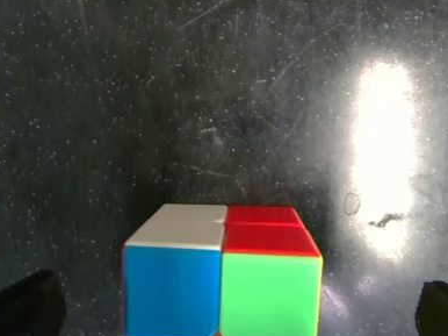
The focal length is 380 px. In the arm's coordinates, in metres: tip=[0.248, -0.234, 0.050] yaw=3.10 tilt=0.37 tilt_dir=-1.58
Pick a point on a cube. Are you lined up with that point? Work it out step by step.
Cube: at (171, 261)
Where the gripper would land: (246, 280)
Gap right in the image: about -0.019 m
Gap up in the image: about 0.005 m
Image right, in the arm's axes = (cos(yaw), sin(yaw)) = (cos(3.10), sin(3.10)) = (-0.999, 0.042)
Image up, in the arm's axes = (-sin(yaw), cos(yaw)) = (-0.042, -0.999)
Move = gap right * image right + gap up * image up = -0.019 * (-0.999, 0.042) + 0.005 * (-0.042, -0.999) = (0.019, -0.006) m
New position = tip + move = (0.248, -0.234) + (0.019, -0.006) = (0.267, -0.240) m
Distance to move = sqrt(0.019^2 + (-0.006)^2) = 0.01992 m
Lined up (within 0.02 m)? 0.01992 < 0.02, so yes
